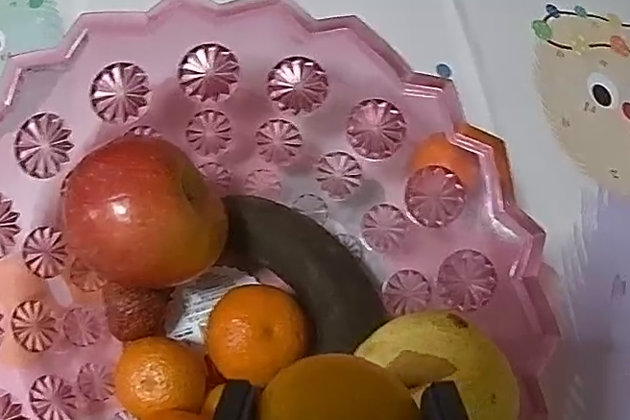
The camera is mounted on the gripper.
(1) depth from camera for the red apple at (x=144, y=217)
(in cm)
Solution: approximately 21.7 cm
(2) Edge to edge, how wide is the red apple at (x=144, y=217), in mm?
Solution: approximately 61 mm
